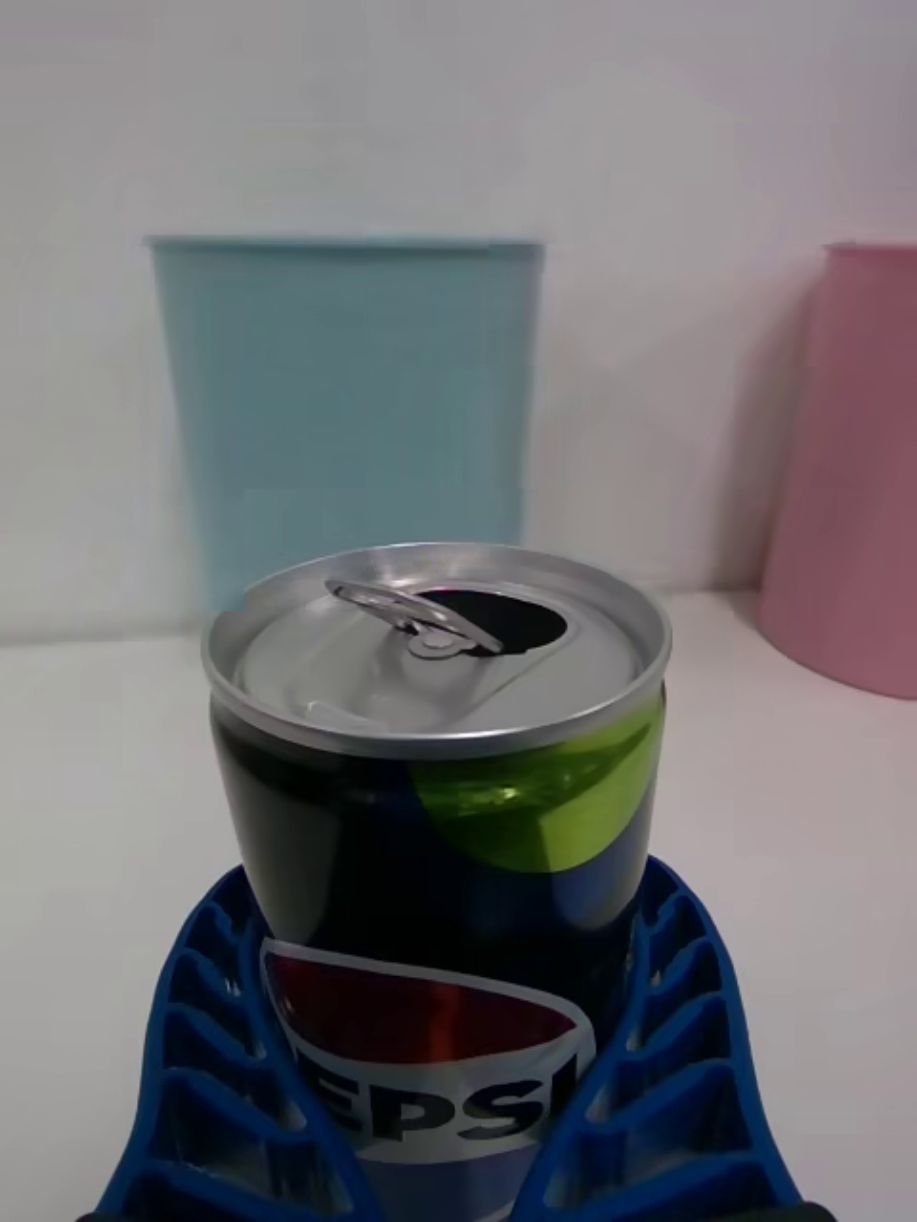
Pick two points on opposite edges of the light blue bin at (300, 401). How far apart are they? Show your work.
Real span ≈ 13.7 cm
Edges: (182, 424), (526, 424)
Span in the image = 526 − 182 = 344 px
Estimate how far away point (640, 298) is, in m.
0.419
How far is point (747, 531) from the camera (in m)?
0.496
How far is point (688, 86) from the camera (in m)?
0.375
